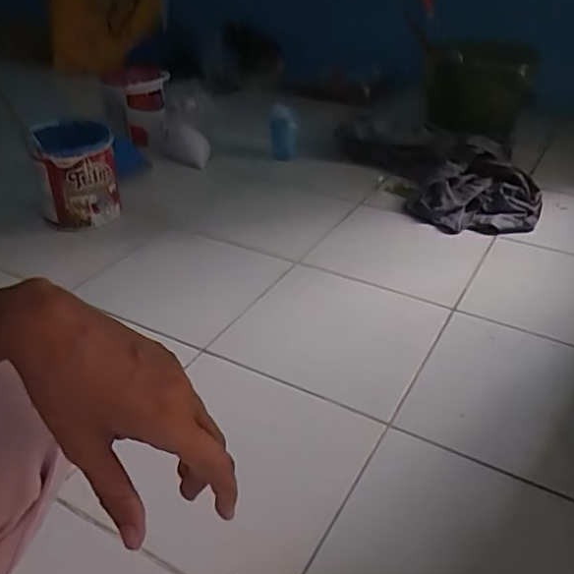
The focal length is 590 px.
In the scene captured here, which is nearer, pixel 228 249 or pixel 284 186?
pixel 228 249

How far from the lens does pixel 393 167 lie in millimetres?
1598

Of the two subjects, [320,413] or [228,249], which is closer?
[320,413]

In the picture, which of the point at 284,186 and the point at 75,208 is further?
the point at 284,186

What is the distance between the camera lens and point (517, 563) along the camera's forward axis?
27.43 inches

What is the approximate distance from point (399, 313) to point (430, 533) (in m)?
0.464

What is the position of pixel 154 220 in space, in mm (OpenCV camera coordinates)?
(-315, -158, 1405)

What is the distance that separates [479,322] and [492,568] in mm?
447

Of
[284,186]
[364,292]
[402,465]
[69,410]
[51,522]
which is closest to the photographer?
[69,410]

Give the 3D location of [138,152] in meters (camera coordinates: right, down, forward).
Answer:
(-0.426, -0.384, 1.682)

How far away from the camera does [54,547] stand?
675 mm

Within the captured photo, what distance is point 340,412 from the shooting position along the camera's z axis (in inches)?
33.47

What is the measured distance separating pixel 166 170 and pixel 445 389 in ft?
3.631

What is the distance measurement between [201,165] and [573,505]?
4.173ft

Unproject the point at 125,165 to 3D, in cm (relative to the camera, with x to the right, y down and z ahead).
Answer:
(-45.8, -34.4, 166.3)

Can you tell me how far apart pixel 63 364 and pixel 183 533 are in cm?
48.2

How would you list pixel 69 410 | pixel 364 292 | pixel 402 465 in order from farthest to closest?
pixel 364 292
pixel 402 465
pixel 69 410

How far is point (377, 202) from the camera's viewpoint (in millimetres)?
1529

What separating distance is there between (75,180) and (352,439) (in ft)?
2.671

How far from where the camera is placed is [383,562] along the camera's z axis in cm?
71.0

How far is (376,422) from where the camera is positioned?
838 mm

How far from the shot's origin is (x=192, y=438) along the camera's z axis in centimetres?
31.3

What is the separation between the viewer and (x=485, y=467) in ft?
2.602
